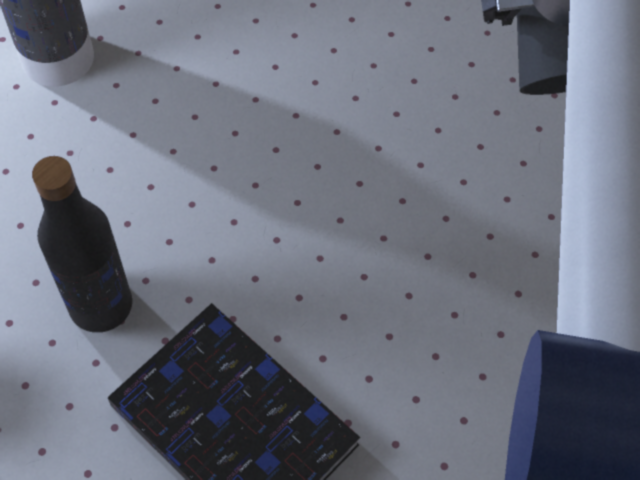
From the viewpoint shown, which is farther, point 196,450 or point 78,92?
point 78,92

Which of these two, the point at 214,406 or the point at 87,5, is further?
the point at 87,5

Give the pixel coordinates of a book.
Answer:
[230,409]

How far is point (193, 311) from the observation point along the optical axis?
3.503 feet

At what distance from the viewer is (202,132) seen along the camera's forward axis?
1163mm

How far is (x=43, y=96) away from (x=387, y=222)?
0.380m

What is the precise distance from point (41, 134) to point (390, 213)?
361mm

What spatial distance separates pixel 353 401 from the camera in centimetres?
102.7

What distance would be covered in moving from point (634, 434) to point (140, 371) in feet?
2.299

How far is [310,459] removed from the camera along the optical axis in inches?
38.54

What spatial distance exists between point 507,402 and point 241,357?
9.50 inches

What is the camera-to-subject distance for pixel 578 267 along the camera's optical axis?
1.427ft

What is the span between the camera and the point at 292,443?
986 mm

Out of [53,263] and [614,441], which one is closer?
[614,441]

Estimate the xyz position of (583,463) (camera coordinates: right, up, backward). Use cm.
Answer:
(8.4, -7.2, -36.8)

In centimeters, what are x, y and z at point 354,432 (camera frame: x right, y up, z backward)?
(3.0, -16.6, -99.1)

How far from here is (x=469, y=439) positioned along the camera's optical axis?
1011 millimetres

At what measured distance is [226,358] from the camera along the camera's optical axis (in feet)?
3.354
